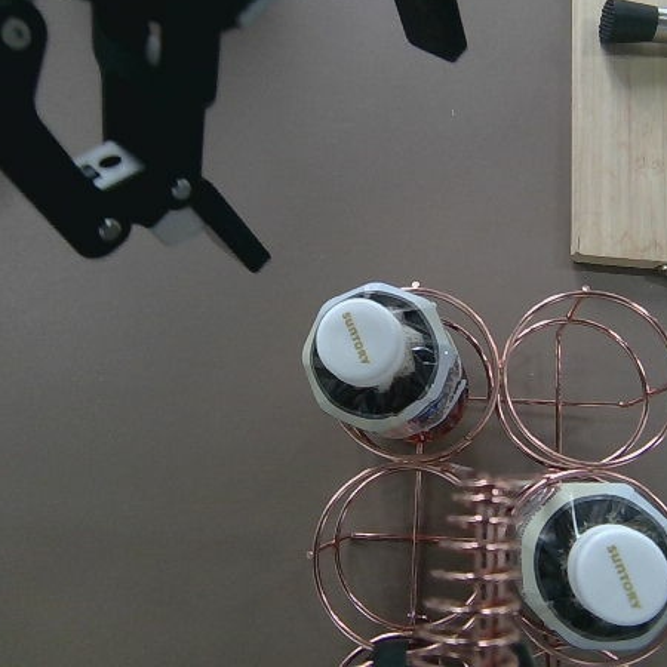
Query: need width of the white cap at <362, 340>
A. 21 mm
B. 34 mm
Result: B
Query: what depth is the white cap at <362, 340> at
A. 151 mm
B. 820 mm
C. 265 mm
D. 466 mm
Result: C
